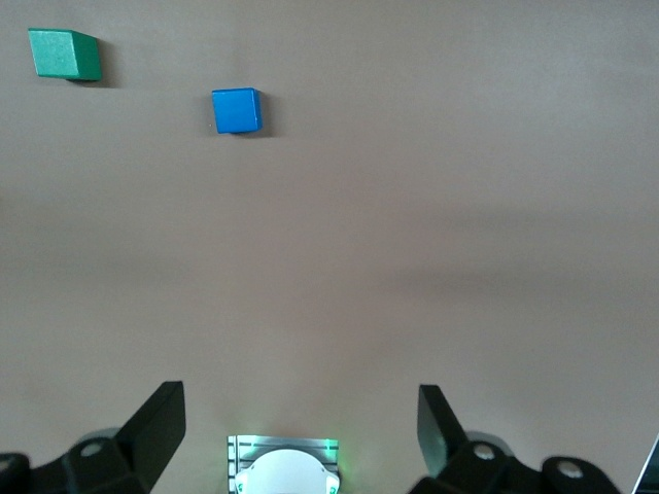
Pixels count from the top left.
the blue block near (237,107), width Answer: 0.054 m.
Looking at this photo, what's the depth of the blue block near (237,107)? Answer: 0.477 m.
